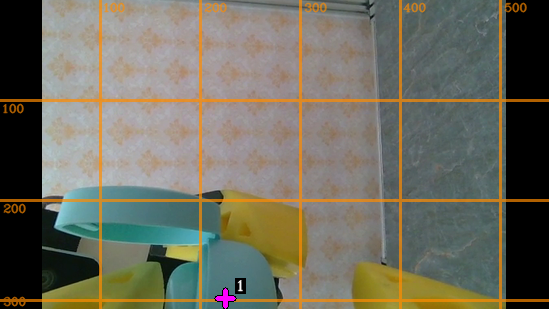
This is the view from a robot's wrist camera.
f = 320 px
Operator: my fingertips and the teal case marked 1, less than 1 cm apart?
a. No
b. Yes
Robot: a
